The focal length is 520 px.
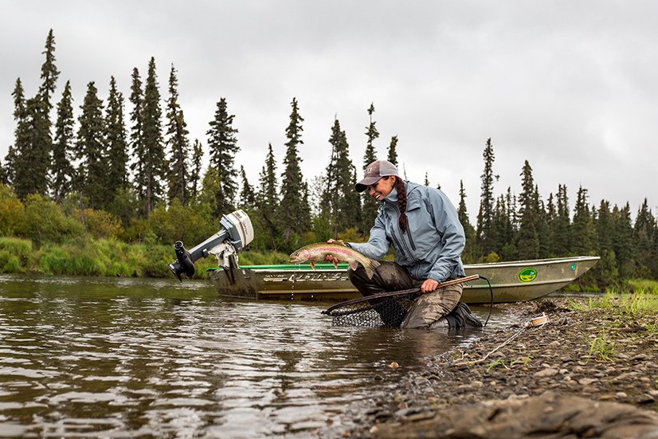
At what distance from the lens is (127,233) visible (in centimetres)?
4316

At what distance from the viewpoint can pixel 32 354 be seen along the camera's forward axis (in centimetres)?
454

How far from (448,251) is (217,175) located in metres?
46.3

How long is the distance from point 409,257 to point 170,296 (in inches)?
350

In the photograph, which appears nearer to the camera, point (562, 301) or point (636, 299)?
point (636, 299)

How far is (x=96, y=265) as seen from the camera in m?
28.8

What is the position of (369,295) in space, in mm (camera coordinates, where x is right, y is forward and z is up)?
(654, 8508, -1268)

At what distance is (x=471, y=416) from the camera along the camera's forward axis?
2334 millimetres

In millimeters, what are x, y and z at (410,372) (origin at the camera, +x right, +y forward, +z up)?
(695, 4396, -1313)

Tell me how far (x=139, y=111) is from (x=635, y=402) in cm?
6150

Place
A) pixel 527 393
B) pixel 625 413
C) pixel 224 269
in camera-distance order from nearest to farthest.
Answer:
pixel 625 413, pixel 527 393, pixel 224 269

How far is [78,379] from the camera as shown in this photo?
12.0 ft

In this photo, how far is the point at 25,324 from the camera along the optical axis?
259 inches

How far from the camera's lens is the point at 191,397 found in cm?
326

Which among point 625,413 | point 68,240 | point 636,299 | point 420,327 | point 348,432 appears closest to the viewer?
point 625,413

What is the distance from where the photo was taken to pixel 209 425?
2710mm

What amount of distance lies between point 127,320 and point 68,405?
198 inches

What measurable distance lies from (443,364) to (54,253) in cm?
2781

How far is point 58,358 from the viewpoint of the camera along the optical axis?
4383mm

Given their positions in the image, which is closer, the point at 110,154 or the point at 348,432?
the point at 348,432

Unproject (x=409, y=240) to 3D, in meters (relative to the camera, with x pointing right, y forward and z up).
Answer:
(1.21, 7.95, -0.33)

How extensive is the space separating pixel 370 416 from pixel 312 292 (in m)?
12.9

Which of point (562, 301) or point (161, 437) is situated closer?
point (161, 437)
